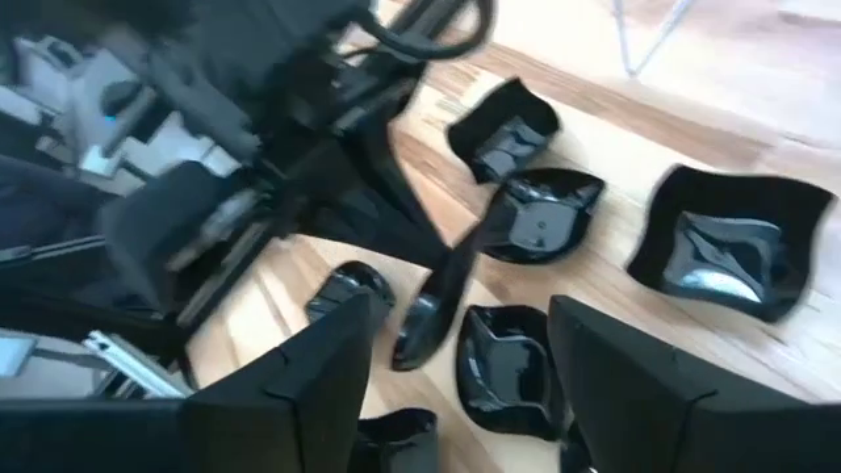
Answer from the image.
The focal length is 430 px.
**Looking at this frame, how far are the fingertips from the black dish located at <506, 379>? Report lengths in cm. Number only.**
21

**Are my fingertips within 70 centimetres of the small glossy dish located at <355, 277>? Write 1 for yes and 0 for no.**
1

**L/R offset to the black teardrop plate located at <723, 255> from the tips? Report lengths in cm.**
18 right

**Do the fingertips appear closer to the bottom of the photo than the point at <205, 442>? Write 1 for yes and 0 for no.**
0

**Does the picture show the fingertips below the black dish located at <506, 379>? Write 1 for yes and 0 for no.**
0

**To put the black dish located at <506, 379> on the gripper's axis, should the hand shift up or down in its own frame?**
down

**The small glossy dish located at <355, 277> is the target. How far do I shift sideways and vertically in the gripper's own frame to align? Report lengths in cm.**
7 left and 12 down

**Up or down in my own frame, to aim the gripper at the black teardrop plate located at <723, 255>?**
down

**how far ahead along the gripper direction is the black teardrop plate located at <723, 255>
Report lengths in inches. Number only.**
6

